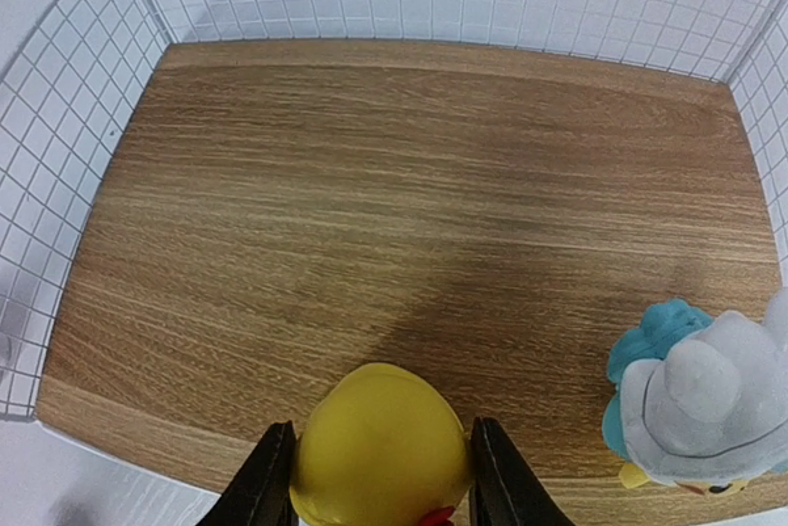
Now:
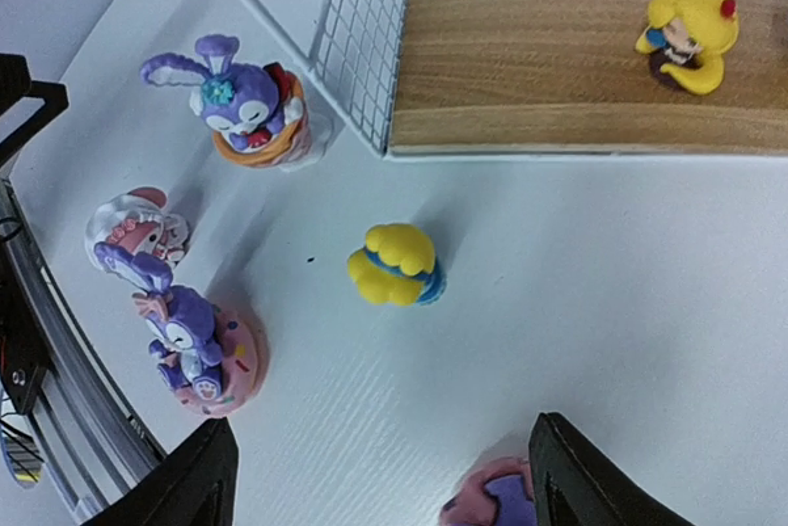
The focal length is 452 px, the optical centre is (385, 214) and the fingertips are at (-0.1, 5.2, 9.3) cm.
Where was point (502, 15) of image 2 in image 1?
[176, 265]
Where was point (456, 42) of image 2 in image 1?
[115, 296]
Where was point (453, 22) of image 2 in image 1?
[121, 262]
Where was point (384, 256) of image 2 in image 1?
out of view
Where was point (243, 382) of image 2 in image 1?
out of view
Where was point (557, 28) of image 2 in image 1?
[236, 304]
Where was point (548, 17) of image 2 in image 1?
[230, 282]
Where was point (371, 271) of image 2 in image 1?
out of view
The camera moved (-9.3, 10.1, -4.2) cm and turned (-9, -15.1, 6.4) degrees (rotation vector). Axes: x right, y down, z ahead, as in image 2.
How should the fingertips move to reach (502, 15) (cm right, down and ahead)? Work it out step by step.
Match in image 1: (176, 265)
Lens distortion: too large to triangulate
Estimated depth ~ 21.1 cm
Right of the camera ~ 6.0 cm
Down from the camera ~ -10.2 cm
Offset = (right, down, depth) - fingertips = (6.0, -10.2, 21.1) - (-0.1, 5.2, 9.3) = (6.1, -15.4, 11.8) cm
Is that point where the fingertips would close? no
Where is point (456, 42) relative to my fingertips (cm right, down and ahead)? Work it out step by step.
Match in image 1: (115, 296)
Lens distortion: too large to triangulate
Estimated depth ~ 21.5 cm
Right of the camera ~ 3.6 cm
Down from the camera ~ -8.7 cm
Offset = (right, down, depth) - fingertips = (3.6, -8.7, 21.5) - (-0.1, 5.2, 9.3) = (3.7, -13.9, 12.2) cm
Is that point where the fingertips would close? no
